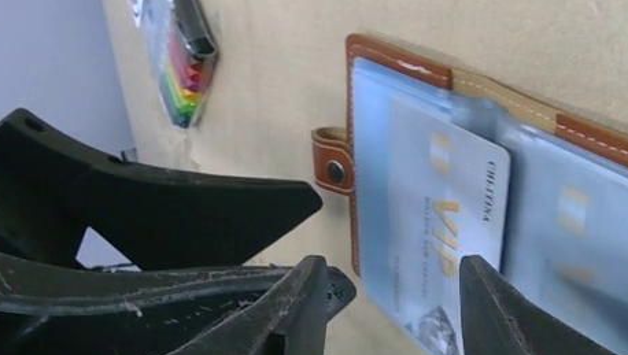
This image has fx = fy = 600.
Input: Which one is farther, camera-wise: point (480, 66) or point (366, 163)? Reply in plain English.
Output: Looks like point (366, 163).
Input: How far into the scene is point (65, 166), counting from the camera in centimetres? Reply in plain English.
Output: Somewhere near 23.6 cm.
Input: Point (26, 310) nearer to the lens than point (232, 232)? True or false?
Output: true
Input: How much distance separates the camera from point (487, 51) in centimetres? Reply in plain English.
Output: About 16.1 cm.
